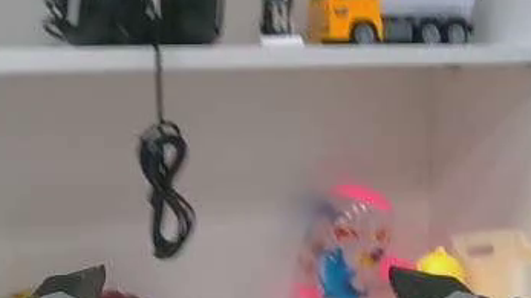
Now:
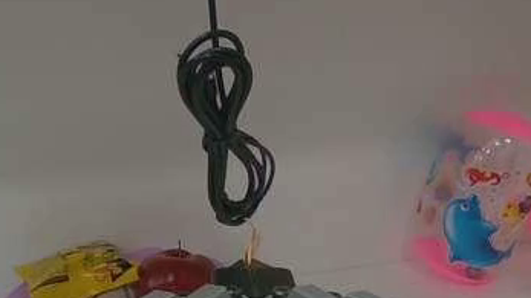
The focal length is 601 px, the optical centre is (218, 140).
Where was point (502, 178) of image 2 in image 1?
[359, 235]
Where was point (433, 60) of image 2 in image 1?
[309, 146]
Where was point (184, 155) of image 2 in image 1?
[116, 215]
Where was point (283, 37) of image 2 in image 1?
[197, 125]
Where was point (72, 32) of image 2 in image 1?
[32, 115]
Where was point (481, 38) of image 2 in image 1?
[344, 131]
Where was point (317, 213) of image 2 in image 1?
[221, 264]
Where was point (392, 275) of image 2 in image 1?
out of view
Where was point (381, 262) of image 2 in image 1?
out of view
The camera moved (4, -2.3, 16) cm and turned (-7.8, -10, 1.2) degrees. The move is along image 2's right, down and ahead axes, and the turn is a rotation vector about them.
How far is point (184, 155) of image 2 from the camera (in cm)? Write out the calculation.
Same point in image 1: (116, 215)
Lens distortion: small
With the camera's turn undone = (116, 215) rotated by (7.8, 10, -1.2) degrees = (223, 133)
Parallax in x = 223 - 184 = 39 px
Pixels from centre = 223 - 218 = 5 px
Depth = (focal length · move right - pixels from centre · move ahead) / parallax = (601 · 4 - 5 · 16) / 39 = (2404 - 80) / 39 = 2324 / 39 = 59.6 cm
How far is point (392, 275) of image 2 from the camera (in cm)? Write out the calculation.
Same point in image 1: out of view, so can't triangulate
Depth by eye ≈ 63.6 cm
